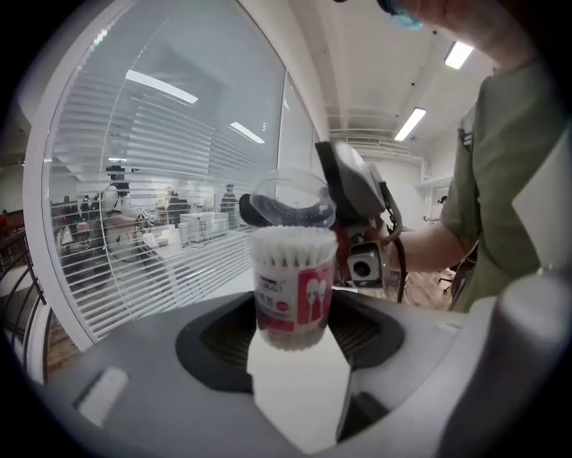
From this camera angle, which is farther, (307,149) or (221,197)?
(307,149)

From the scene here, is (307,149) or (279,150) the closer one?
(279,150)

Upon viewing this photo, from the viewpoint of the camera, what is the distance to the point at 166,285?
13.92 inches

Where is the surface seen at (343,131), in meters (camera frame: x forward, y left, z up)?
(2.965, -1.482, 2.520)

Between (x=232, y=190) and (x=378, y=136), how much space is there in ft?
12.997

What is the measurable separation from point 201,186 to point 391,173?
459.0cm

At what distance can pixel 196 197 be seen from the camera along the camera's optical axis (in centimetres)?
44.6

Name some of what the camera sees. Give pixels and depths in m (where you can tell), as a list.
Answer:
- clear lid [290,200]
- label [290,304]: 0.063 m
- cotton swab container [294,287]: 0.061 m

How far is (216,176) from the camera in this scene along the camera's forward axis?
51.6 centimetres

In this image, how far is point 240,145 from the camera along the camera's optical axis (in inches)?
23.48

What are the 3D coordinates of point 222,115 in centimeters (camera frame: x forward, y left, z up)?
(45.3, 27.9, 48.5)

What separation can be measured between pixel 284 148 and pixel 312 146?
1037 mm

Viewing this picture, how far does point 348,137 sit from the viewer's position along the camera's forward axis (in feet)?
9.658

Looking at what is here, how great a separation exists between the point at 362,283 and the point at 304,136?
1.692m

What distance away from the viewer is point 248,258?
0.774 meters

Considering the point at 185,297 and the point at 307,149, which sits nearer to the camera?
the point at 185,297

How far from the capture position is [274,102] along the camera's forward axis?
74.5cm

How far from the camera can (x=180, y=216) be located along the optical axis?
15.68 inches
